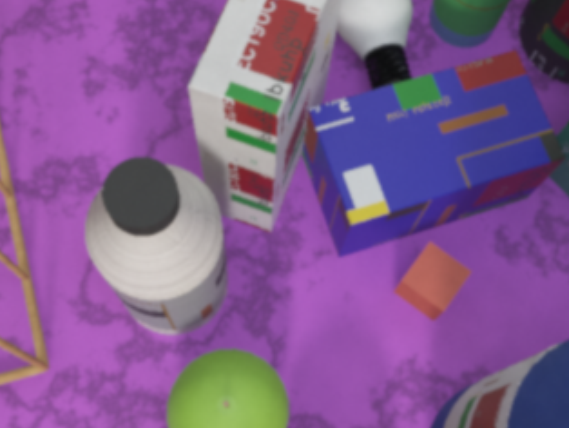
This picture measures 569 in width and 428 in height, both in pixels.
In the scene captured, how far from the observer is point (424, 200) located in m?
0.43

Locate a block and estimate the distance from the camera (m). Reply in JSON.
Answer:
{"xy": [432, 282], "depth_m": 0.455}

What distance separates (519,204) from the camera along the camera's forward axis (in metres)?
0.50

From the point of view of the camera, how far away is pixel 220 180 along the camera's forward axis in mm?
433

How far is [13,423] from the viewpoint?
452 millimetres

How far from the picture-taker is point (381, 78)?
0.49 metres

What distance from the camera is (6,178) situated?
0.49m

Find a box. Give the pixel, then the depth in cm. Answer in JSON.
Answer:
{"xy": [269, 64], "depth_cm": 34.2}
